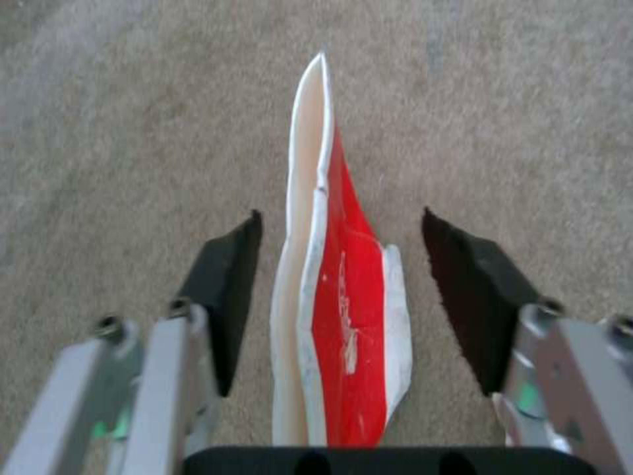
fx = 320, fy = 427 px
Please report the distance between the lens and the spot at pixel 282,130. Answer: 10.3 inches
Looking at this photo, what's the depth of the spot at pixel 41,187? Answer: 11.3 inches
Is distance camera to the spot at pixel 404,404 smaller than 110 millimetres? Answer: no
